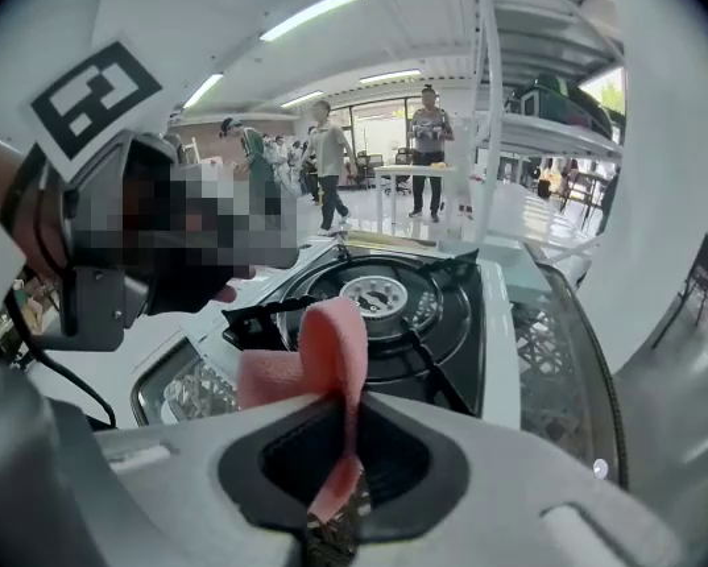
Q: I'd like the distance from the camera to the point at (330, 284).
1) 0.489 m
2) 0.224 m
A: 2
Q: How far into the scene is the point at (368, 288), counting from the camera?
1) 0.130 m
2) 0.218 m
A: 2
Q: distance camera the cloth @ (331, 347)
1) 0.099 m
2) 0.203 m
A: 1
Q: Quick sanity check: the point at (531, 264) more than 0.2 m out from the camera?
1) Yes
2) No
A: 1
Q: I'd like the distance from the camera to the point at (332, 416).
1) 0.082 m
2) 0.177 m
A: 1
